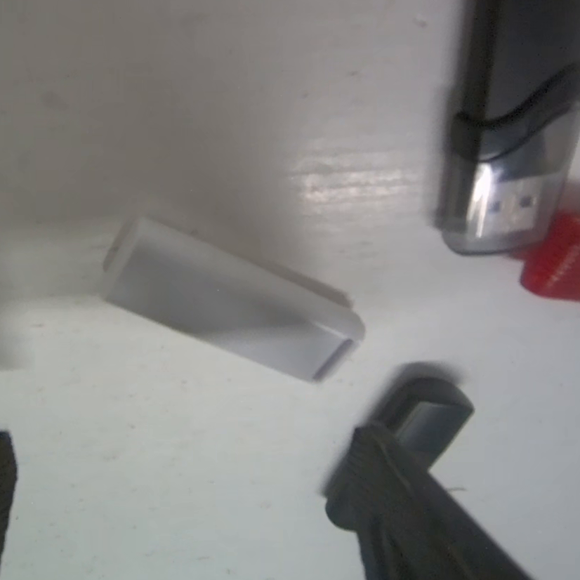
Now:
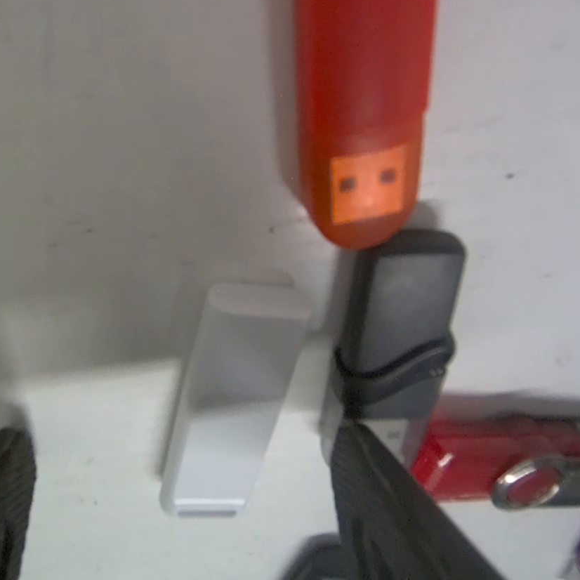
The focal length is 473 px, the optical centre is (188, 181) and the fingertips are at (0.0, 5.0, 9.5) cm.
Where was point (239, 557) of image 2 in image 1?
[330, 385]
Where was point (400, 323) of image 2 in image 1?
[532, 48]
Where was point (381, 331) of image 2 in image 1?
[510, 63]
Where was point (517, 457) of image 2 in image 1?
out of view
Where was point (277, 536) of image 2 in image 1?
[374, 362]
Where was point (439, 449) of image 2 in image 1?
[572, 232]
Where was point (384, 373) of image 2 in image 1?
[513, 118]
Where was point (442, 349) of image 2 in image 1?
out of view
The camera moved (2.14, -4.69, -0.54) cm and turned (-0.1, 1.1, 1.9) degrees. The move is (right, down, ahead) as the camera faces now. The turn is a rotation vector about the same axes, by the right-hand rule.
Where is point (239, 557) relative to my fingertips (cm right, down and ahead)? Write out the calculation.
Match in image 1: (330, 385)
Lens distortion: small
With the camera's turn undone = (330, 385) rotated by (0.1, -1.1, -1.9) degrees = (327, 378)
Parallax in y = 378 - 557 = -179 px
Pixels from centre = 378 - 181 = 197 px
Depth = (focal length * move down - pixels from centre * move ahead) / parallax = (473 * (-4.69) - 197 * (-0.54)) / (-179) = (-2218.37 - (-106.38)) / (-179) = -2111.99 / (-179) = 11.8 cm
Right of the camera ≈ 1.3 cm
Down from the camera ≈ 8.8 cm
From the fingertips = (right, down, depth) - fingertips = (1.3, 8.8, 11.8) - (0.0, 5.0, 9.5) = (1.3, 3.8, 2.3) cm
Between the fingers? no
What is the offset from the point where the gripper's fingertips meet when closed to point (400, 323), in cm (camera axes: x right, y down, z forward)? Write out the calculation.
Match in image 1: (532, 48)
Lens distortion: small
With the camera's turn undone = (532, 48) rotated by (0.1, -1.1, -1.9) degrees = (514, 38)
Parallax in y = 38 - 323 = -285 px
Pixels from centre = 38 - 181 = -143 px
Depth = (focal length * move down - pixels from centre * move ahead) / parallax = (473 * (-4.69) - (-143) * (-0.54)) / (-285) = (-2218.37 - 77.22) / (-285) = -2295.59 / (-285) = 8.1 cm
Right of the camera = (x - centre x) * depth / focal length = (400 - 188) * 8.1 / 473 = 3.6 cm
Down from the camera = (y - centre y) * depth / focal length = (323 - 181) * 8.1 / 473 = 2.4 cm
From the fingertips = (right, down, depth) - fingertips = (3.6, 2.4, 8.1) - (0.0, 5.0, 9.5) = (3.6, -2.6, -1.4) cm
Between the fingers? no
